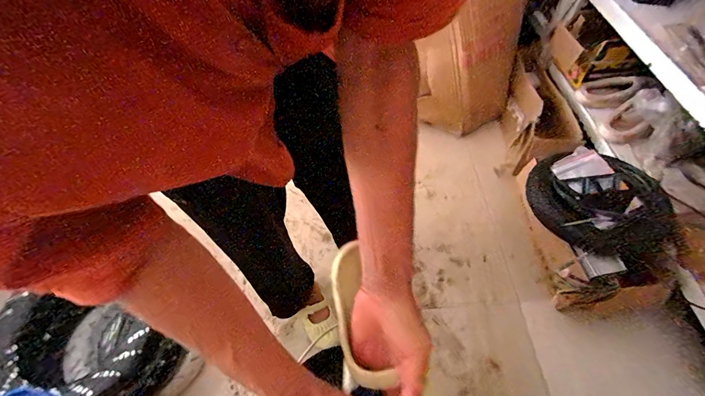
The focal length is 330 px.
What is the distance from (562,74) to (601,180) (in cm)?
51.2

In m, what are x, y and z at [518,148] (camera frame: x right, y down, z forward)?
(0.650, -0.195, 1.300)

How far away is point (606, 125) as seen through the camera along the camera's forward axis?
1.103 m

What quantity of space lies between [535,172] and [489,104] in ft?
1.511

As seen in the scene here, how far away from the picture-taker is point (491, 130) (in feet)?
4.537

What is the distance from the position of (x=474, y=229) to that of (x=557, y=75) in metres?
0.661

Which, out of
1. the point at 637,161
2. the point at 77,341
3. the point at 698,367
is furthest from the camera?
the point at 637,161

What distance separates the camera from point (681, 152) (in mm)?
920

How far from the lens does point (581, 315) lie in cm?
97.5

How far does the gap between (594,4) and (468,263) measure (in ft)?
3.208

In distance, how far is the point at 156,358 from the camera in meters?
0.841

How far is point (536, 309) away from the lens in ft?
3.329

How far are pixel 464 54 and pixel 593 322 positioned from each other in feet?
3.375

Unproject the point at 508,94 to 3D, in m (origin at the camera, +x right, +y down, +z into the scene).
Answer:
(0.638, -0.420, 1.352)

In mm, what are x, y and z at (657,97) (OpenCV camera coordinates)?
(853, -282, 937)

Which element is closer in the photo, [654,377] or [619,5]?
[654,377]

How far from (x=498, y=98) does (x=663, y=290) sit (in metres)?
0.855

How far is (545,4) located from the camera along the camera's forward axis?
1.310 m

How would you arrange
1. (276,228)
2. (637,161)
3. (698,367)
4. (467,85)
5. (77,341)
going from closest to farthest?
(276,228) < (698,367) < (77,341) < (637,161) < (467,85)

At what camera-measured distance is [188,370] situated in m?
0.930

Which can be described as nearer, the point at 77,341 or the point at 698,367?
the point at 698,367

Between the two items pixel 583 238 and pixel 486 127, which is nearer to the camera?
pixel 583 238

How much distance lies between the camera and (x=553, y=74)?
49.69 inches
